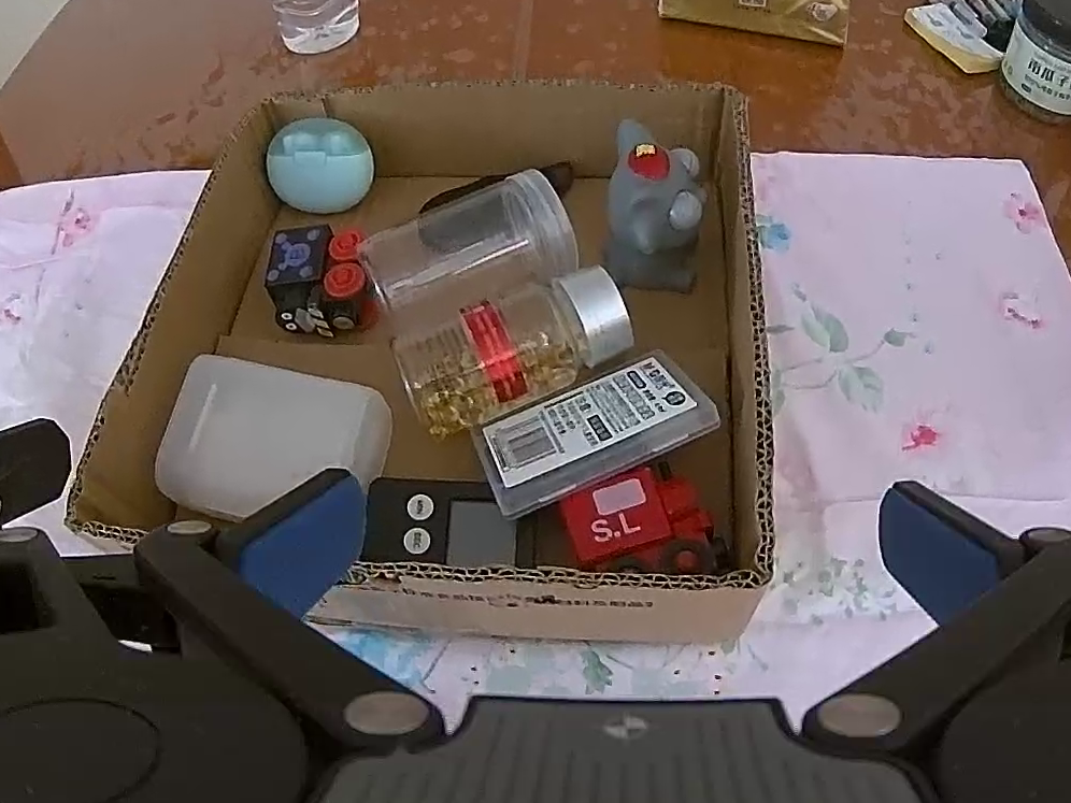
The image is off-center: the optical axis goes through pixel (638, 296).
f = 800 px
Q: Estimate the offset from the camera to the pill bottle in mm, expressed along x right, y down, z forward.
A: (-43, 21, 299)
